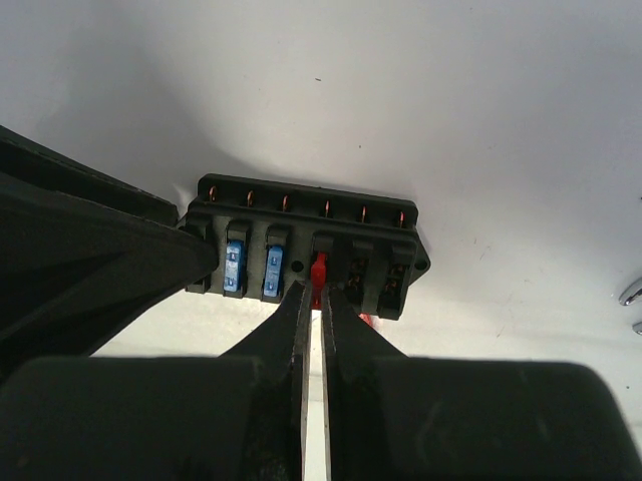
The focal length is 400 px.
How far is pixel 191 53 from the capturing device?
0.514 feet

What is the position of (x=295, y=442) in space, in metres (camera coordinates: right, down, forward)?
(-0.005, 0.032, 0.063)

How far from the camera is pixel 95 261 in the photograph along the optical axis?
11.9 cm

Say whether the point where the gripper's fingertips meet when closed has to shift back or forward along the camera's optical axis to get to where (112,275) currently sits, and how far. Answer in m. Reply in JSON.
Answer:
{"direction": "back", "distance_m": 0.024}

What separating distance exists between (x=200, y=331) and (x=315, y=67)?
0.459ft

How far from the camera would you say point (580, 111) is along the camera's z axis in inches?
6.13

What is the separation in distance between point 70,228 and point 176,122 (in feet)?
0.248

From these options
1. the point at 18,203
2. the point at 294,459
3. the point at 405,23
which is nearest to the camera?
the point at 294,459

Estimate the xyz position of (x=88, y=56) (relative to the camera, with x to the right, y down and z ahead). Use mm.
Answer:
(-96, -76, 159)

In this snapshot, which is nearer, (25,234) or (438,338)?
(25,234)

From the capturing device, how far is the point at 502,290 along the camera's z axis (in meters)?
0.187

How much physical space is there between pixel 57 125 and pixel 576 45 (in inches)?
8.44

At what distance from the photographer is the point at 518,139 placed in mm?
161

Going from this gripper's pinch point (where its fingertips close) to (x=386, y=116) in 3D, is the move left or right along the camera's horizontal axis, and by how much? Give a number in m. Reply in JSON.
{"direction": "right", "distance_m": 0.031}

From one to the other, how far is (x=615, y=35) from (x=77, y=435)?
0.195 m

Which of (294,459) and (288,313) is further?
(288,313)

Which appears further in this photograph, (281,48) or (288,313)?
(281,48)

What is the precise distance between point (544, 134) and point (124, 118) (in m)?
0.176

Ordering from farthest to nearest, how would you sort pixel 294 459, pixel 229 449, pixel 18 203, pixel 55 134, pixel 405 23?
pixel 55 134 → pixel 405 23 → pixel 18 203 → pixel 294 459 → pixel 229 449

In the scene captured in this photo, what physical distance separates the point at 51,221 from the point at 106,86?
0.282ft

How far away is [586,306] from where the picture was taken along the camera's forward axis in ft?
0.613

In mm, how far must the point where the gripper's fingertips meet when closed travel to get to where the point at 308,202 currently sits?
38

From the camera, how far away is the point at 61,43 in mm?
158

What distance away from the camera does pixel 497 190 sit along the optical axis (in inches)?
6.67

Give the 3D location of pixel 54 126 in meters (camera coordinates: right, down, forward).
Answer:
(-0.118, -0.051, 0.170)

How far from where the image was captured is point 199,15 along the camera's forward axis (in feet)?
0.497

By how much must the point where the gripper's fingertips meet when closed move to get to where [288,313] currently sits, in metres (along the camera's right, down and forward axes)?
(-0.004, 0.001, -0.042)
